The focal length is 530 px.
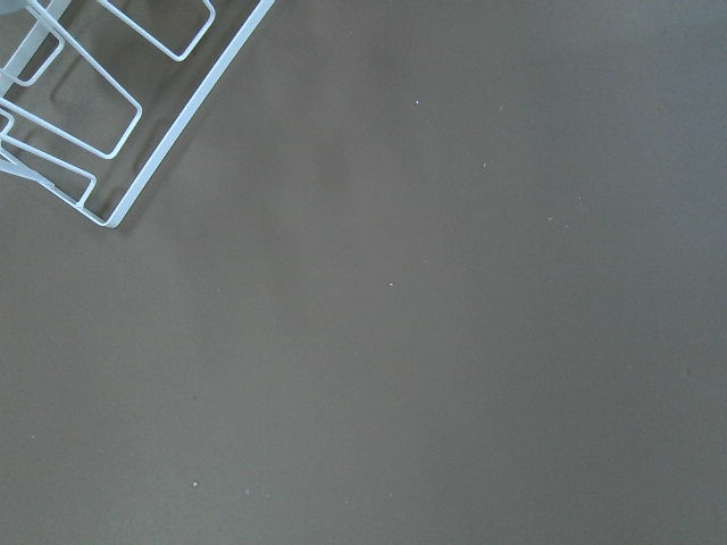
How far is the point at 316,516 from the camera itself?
1.235 ft

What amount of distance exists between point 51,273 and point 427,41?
322 millimetres

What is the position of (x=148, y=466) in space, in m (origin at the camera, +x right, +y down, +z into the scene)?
(-0.156, 0.138, 0.382)

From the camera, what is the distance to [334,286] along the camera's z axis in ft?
1.24

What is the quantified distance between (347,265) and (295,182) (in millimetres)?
70

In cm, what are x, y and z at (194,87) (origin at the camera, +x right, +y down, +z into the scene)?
(-12.3, -13.7, 38.5)

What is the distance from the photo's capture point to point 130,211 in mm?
386

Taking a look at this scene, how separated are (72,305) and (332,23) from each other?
0.919ft

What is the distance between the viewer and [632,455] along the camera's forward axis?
1.207 ft

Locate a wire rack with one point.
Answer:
(115, 102)

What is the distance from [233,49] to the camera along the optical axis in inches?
15.13

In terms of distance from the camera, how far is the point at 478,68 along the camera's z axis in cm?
37.7

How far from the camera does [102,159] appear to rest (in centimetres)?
38.8

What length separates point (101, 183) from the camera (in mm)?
387

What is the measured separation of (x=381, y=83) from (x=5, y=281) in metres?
0.31
